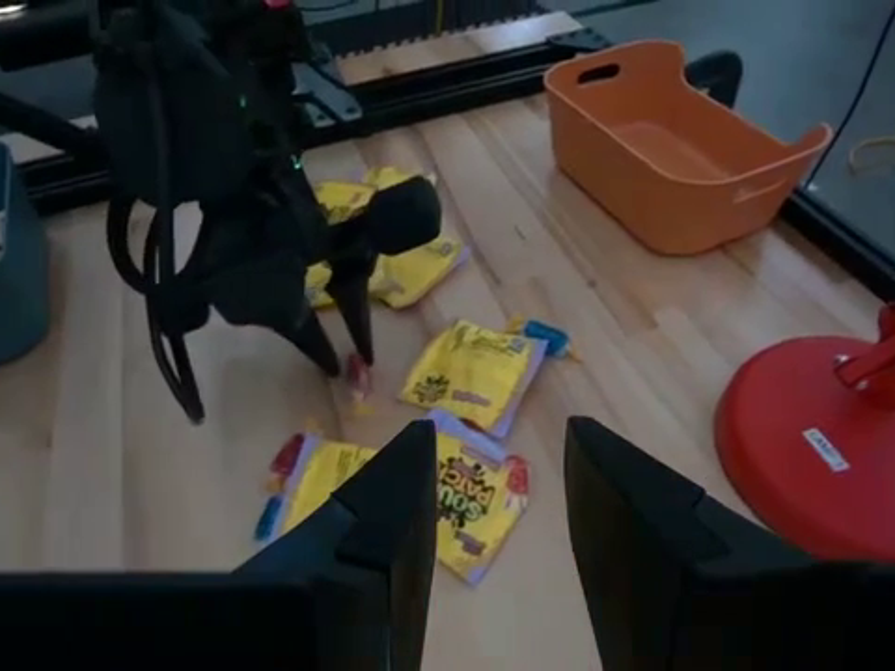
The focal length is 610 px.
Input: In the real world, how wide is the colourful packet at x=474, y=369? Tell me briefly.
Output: The span of the colourful packet at x=474, y=369 from edge to edge is 7.3 cm.
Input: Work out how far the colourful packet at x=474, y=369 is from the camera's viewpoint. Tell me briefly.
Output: The distance between the lens and the colourful packet at x=474, y=369 is 39.5 cm.
